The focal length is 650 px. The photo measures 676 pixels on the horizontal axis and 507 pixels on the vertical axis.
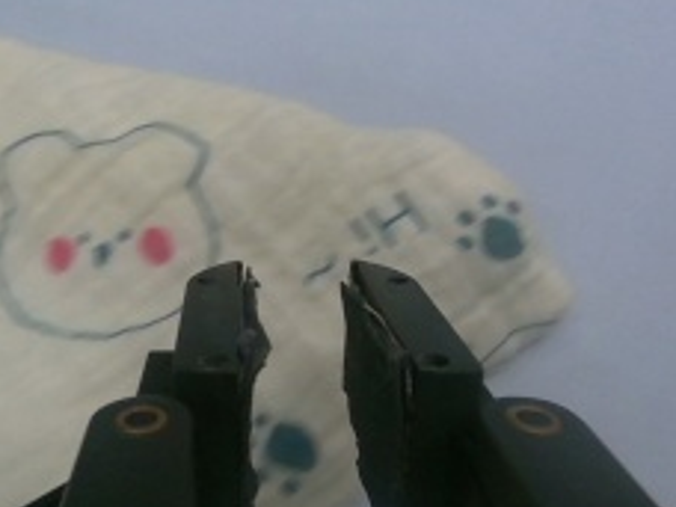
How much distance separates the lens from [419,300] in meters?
0.09

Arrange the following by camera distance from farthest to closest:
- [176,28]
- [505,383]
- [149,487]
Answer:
[176,28] > [505,383] > [149,487]

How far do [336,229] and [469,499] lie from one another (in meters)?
0.10

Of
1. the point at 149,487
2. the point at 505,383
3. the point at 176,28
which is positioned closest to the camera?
the point at 149,487

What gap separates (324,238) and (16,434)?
0.09 metres

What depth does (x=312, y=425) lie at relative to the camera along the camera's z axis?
14.4cm

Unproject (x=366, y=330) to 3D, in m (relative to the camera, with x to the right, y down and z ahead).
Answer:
(0.004, 0.011, 0.092)

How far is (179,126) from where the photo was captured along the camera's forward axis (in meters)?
0.18

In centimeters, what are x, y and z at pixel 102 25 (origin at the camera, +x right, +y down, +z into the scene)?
(-7.4, -7.1, 19.5)

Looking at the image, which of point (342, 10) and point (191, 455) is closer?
point (191, 455)

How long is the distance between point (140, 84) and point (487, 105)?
0.10 metres

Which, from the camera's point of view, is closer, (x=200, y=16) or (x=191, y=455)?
(x=191, y=455)

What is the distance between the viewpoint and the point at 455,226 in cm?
16.7

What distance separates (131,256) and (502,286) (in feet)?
0.30

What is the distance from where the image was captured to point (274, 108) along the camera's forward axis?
0.597ft

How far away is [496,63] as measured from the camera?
192mm

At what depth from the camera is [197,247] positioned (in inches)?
6.38

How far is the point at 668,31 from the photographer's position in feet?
0.66

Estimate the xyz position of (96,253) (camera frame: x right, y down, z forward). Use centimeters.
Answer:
(-6.3, 0.0, 16.0)

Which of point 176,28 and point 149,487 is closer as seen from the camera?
point 149,487

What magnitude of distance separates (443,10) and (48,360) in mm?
151

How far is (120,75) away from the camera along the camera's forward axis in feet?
0.61

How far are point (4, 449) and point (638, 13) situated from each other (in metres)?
0.21
